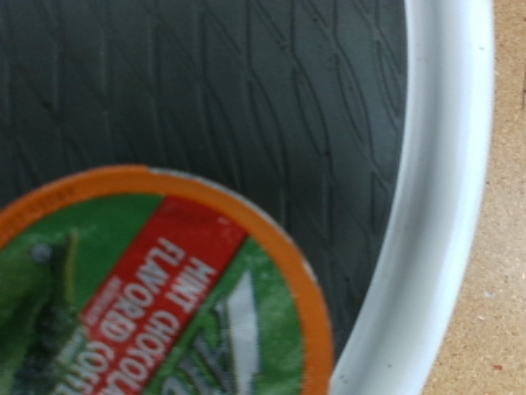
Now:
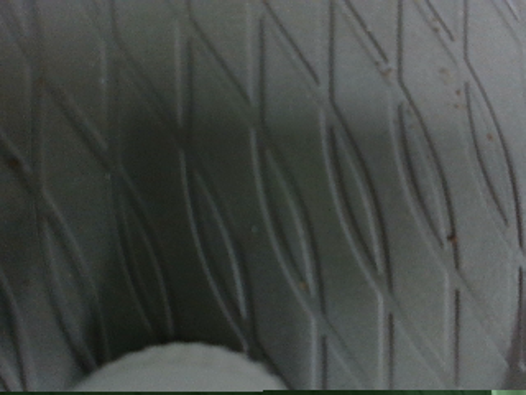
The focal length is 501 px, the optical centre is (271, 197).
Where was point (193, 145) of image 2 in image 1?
[160, 93]
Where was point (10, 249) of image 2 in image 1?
[46, 158]
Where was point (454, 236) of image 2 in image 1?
[329, 152]
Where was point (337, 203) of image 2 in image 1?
[254, 131]
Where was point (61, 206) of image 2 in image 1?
[77, 132]
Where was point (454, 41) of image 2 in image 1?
[327, 27]
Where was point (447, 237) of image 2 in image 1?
[325, 153]
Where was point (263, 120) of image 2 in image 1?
[205, 78]
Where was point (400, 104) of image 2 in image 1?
[293, 67]
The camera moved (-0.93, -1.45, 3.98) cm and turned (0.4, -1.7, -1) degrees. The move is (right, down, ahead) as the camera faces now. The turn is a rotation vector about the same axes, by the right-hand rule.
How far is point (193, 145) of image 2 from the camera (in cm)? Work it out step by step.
In image 1: (160, 93)
Lens distortion: small
Without the rotation = (160, 93) rotated by (-0.4, 1.7, 1) degrees = (177, 95)
Disparity in y = 95 - 145 = -50 px
Pixels from centre = 95 - 197 = -102 px
Depth = (focal length * move down - pixels from centre * move ahead) / disparity = (501 * (-1.45) - (-102) * 3.98) / (-50) = (-726.45 - (-405.96)) / (-50) = -320.49 / (-50) = 6.4 cm
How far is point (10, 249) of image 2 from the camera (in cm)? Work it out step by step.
In image 1: (46, 158)
Lens distortion: small
Without the rotation = (46, 158) rotated by (-0.4, 1.7, 1) degrees = (64, 158)
Disparity in y = 158 - 249 = -91 px
Pixels from centre = 158 - 197 = -39 px
Depth = (focal length * move down - pixels from centre * move ahead) / disparity = (501 * (-1.45) - (-39) * 3.98) / (-91) = (-726.45 - (-155.22)) / (-91) = -571.23 / (-91) = 6.3 cm
